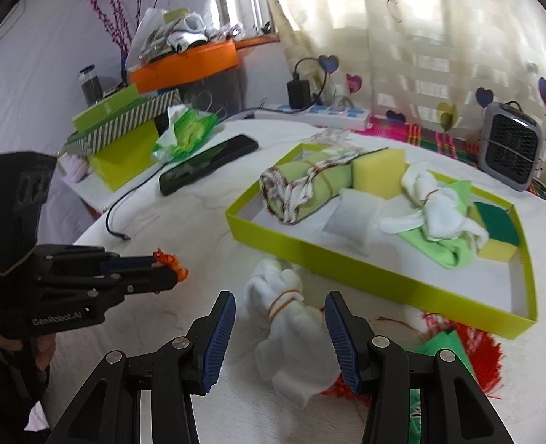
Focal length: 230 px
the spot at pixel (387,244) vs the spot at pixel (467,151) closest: spot at pixel (387,244)
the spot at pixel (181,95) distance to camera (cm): 47.3
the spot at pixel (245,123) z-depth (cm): 45.2
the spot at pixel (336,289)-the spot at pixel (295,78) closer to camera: spot at pixel (336,289)
